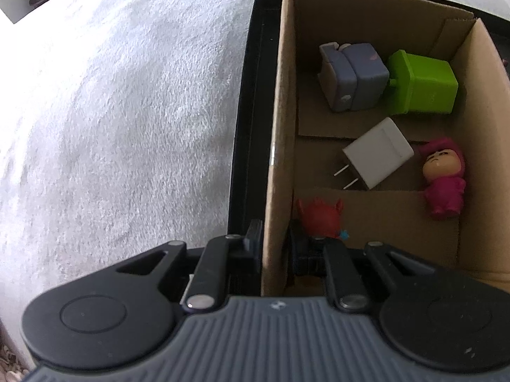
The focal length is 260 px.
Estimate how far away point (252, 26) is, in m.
0.216
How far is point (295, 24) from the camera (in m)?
0.166
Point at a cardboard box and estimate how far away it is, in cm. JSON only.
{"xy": [498, 147], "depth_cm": 12.1}
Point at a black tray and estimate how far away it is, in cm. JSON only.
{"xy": [246, 125], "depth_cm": 19.3}
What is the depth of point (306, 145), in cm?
19.4
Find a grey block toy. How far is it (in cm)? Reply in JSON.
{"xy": [351, 76], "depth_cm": 16.6}
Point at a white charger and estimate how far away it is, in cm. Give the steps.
Position in the image: (377, 154)
Edge pixels: (356, 139), (385, 178)
Size in the image = √((385 - 356)² + (178 - 139)²) = 49 px
Real size ≈ 3.3 cm
Depth = focal length × real size / size in the image = 260 × 3.3 / 49 = 17.5 cm
